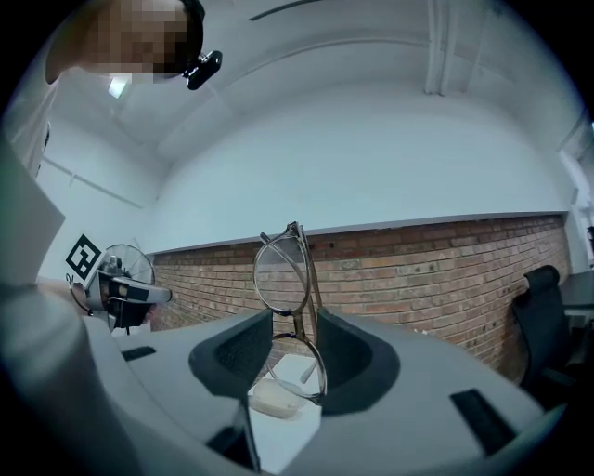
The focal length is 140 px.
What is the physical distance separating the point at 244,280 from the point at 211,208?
632 mm

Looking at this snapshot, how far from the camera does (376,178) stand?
25.54 inches

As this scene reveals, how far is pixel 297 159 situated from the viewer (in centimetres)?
85.0

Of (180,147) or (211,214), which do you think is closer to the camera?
(211,214)

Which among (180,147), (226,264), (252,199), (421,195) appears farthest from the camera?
(180,147)

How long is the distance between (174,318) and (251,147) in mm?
1839

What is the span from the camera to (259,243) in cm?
93.6

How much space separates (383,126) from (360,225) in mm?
773

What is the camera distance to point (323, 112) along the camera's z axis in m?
0.924

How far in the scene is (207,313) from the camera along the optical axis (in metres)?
0.935

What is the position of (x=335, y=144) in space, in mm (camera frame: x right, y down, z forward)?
(249, -620, 790)

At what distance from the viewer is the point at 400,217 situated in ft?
1.851

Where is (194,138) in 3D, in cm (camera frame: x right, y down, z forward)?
(-153.2, -152.7, 154.0)

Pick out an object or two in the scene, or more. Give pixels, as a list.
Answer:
- glasses [292,298]

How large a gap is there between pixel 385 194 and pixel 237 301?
110.0cm

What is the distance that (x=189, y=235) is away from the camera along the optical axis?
1.031m

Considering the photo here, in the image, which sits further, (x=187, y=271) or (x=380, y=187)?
(x=187, y=271)

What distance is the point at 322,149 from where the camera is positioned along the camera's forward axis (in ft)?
2.662
